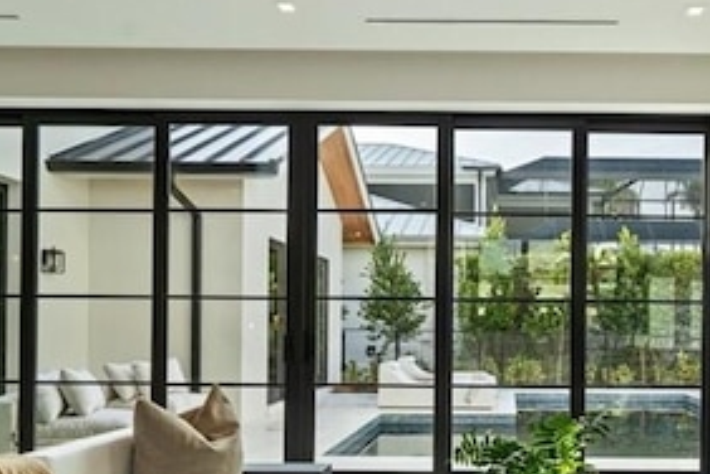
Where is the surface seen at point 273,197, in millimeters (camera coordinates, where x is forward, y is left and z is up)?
(5977, 540, 257)

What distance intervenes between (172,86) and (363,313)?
1970 millimetres

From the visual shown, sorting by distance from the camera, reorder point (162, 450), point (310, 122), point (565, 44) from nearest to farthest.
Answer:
point (162, 450)
point (565, 44)
point (310, 122)

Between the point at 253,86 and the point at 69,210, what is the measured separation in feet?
5.35

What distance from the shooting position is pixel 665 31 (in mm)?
4689

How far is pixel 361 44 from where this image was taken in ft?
17.7

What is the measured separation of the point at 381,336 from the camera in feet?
18.9

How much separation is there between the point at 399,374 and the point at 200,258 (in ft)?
5.36

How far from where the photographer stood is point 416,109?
18.7ft

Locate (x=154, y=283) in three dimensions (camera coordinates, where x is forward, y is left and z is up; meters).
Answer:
(6.08, 1.37, -0.35)

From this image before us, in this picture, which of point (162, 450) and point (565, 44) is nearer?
point (162, 450)

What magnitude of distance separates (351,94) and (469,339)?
185 cm

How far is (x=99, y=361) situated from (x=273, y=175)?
184 cm

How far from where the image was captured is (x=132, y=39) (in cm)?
565

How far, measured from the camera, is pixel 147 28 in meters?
5.43

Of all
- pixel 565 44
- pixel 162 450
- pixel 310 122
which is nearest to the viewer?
pixel 162 450

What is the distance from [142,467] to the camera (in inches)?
128

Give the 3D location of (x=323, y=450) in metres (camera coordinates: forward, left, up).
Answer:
(5.80, 0.21, -1.54)

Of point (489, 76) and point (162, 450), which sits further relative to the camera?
point (489, 76)

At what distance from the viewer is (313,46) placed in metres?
5.48

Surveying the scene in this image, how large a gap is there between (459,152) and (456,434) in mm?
2002

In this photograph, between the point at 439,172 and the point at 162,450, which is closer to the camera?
the point at 162,450

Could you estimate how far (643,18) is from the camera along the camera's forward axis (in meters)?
4.51
